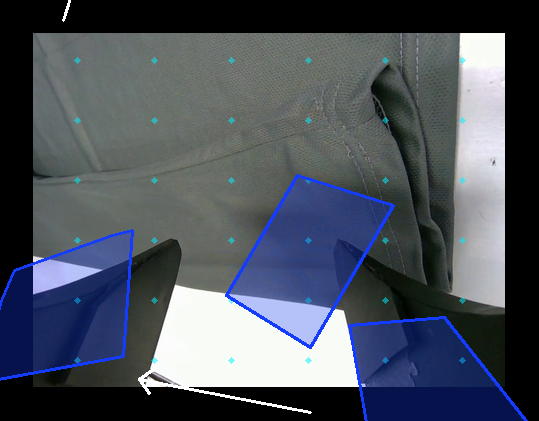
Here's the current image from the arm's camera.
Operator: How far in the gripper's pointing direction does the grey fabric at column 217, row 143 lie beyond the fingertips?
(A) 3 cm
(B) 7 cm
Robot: (B)
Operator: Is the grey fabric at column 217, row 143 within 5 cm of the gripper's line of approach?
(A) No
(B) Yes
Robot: (B)
